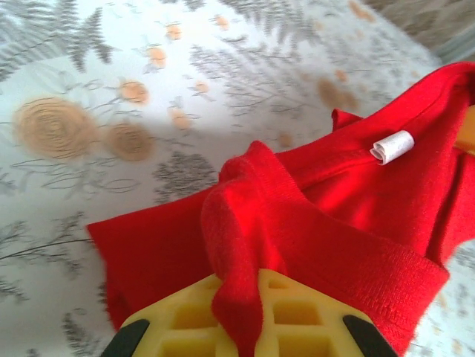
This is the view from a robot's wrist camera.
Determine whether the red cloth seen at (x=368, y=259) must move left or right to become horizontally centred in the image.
left
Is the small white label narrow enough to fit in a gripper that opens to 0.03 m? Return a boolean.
true
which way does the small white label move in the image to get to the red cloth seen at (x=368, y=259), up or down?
down
